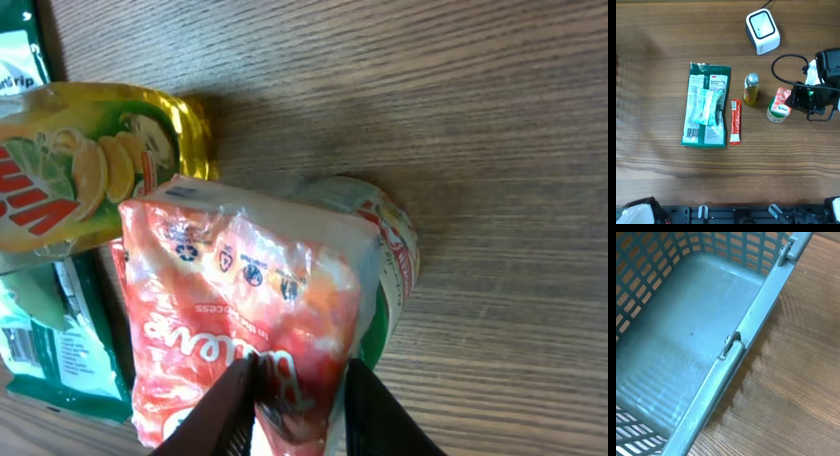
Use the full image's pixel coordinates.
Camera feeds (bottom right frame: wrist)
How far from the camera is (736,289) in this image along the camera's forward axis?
0.486 metres

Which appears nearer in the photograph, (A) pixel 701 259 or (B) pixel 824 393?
(B) pixel 824 393

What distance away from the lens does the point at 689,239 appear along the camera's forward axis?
0.481m

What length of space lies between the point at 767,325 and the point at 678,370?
20.2 centimetres

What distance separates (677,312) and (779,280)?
0.314 m

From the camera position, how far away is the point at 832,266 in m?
0.528

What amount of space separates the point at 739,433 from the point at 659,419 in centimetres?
14.4

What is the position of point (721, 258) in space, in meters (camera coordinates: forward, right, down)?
(0.496, -0.013, -0.181)

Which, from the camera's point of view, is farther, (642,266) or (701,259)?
(701,259)

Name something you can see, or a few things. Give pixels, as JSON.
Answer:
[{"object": "grey mesh basket", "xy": [736, 346]}]

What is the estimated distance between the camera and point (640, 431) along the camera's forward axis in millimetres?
378

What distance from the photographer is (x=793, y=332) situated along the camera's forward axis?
483 mm

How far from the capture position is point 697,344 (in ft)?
1.489

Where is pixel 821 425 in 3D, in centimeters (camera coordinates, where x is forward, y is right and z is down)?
(41.5, 16.4, 14.4)

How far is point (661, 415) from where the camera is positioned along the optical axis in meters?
0.421

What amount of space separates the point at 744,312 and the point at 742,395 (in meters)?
0.162

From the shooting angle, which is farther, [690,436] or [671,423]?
[671,423]

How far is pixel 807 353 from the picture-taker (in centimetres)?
46.4
